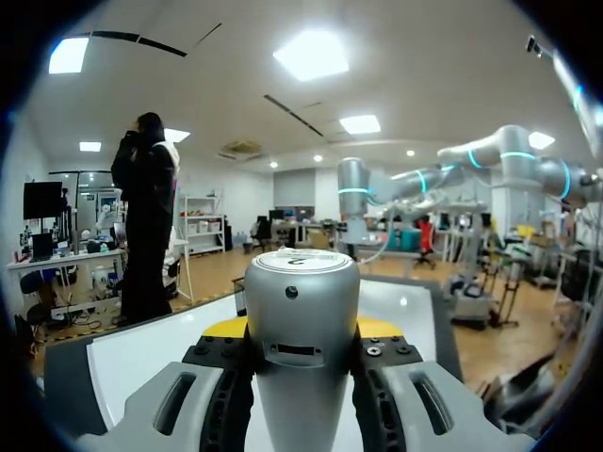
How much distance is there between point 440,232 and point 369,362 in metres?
4.856

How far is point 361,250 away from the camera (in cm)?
162.8

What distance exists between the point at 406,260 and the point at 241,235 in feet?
16.251

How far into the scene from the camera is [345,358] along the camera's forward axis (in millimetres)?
76

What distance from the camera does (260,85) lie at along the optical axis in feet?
6.309

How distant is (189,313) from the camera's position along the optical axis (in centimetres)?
44.4

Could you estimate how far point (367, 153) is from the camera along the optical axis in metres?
4.347

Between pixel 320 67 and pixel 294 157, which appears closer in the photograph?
pixel 320 67

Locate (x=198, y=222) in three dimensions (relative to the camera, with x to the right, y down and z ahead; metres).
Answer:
(-2.735, -0.260, 4.543)

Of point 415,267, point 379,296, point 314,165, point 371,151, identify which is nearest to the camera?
point 379,296

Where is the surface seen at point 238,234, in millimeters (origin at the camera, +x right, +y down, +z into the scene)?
(-1971, 31, 5621)

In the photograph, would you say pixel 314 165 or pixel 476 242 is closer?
pixel 476 242

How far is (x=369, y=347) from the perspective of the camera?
0.072m

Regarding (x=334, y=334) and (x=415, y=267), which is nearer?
(x=334, y=334)

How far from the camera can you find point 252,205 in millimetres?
5986

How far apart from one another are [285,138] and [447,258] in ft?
15.074

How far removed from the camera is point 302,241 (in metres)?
5.546

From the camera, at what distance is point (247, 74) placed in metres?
1.673

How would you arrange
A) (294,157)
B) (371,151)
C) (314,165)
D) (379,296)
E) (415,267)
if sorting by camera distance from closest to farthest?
(379,296) < (415,267) < (371,151) < (294,157) < (314,165)

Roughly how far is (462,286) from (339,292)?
7.964 feet

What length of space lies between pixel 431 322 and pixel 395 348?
1.595 ft

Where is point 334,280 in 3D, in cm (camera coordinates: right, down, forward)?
(1.0, 1.7, 7.2)

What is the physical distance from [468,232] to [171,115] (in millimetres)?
4337
